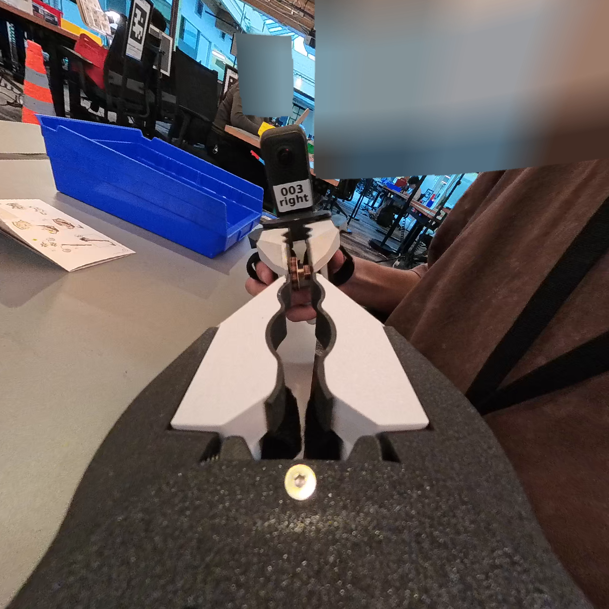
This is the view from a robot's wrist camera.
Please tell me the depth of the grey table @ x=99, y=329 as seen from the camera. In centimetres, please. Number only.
24.6

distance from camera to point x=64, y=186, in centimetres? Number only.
40.1

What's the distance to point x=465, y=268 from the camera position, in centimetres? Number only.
23.3

